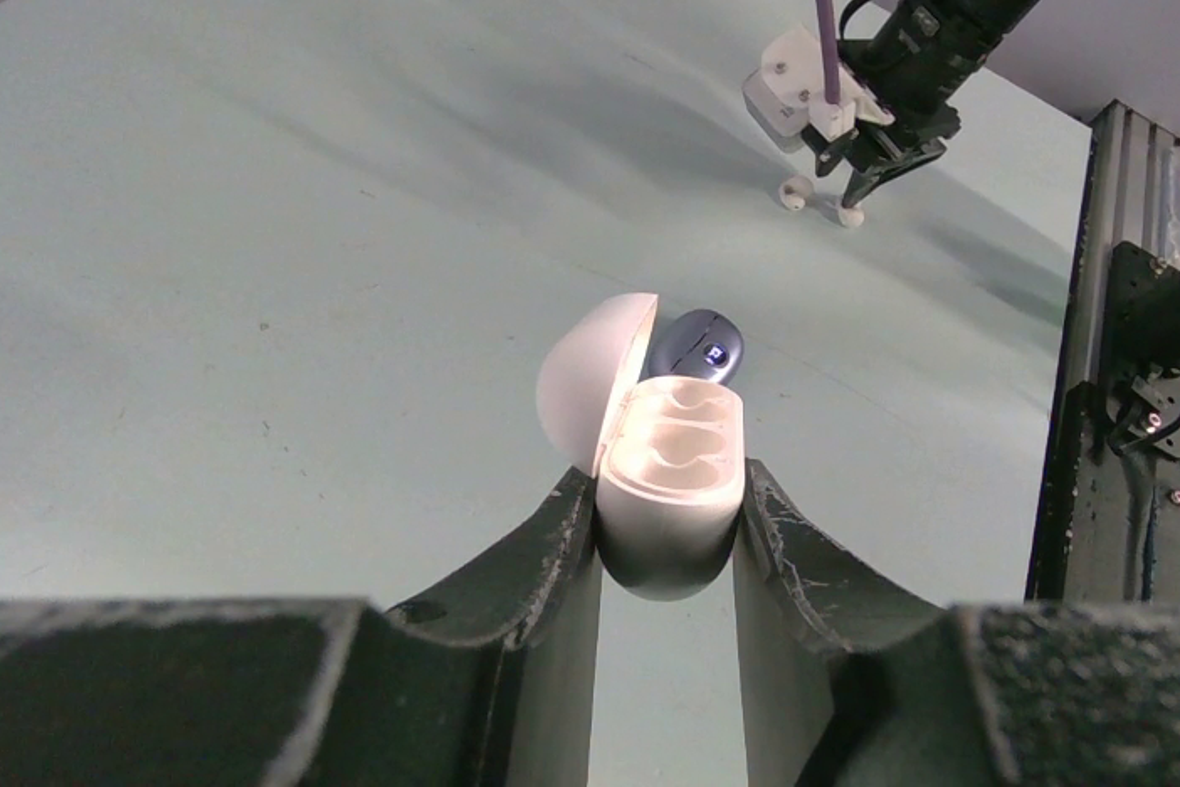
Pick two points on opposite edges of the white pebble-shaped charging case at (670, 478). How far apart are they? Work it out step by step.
True size ≈ 5.1 cm
Edge pixels: (594, 309), (714, 576)
Size in the image = √((714 - 594)² + (576 - 309)²) = 293 px
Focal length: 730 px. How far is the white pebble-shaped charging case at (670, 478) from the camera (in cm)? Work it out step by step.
Distance from the camera = focal length × true size / size in the image = 730 × 5.1 / 293 = 12.7 cm
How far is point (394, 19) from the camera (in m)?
0.504
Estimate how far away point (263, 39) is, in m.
0.463
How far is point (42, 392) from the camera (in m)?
0.333
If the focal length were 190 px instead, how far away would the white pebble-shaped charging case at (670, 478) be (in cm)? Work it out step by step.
Distance from the camera = focal length × true size / size in the image = 190 × 5.1 / 293 = 3.3 cm
